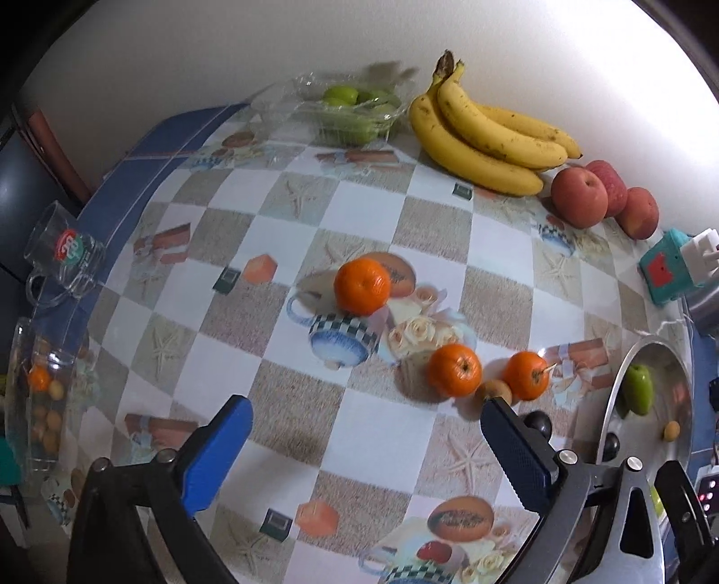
The camera sees pixel (267, 219) at a depth of 0.240 meters.
Measured point to point, pixel (315, 265) and pixel (396, 236) are 0.074 meters apart.
The direct distance between pixel (267, 219) and pixel (520, 287) works out to 0.240 meters.
The distance from pixel (411, 487) to pixel (167, 252) is 0.312 meters.
With pixel (411, 487) set to zero depth, pixel (167, 252) sits at 0.069 meters.
From where the picture was taken, pixel (381, 130) is about 0.251 meters away.
The range from the camera to pixel (396, 236) is 0.232 meters.
The distance between the camera and pixel (315, 265) comes out to 0.225 meters.
